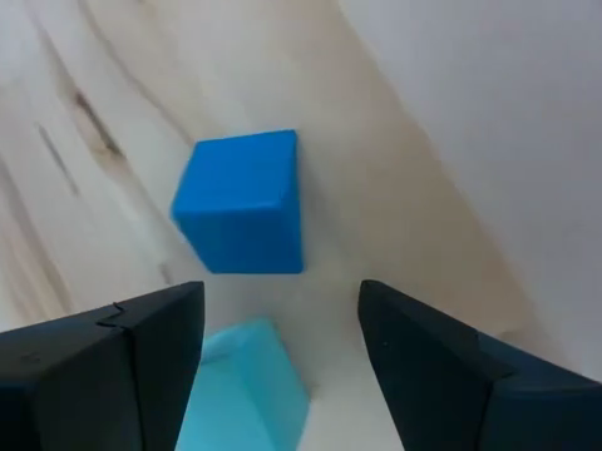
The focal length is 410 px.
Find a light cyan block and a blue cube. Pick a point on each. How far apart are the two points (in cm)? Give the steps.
Light cyan block: at (243, 382), depth ≈ 9.9 cm
Blue cube: at (243, 203), depth ≈ 9.8 cm
Difference across the image ≈ 4.4 cm
Depth difference = 9.9 - 9.8 = 0.1 cm
Straight-line distance = √(difference across the image² + depth difference²) = √(4.4² + 0.1²) = 4.4 cm
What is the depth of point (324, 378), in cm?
11.7
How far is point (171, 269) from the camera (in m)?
0.131
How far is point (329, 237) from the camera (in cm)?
11.2
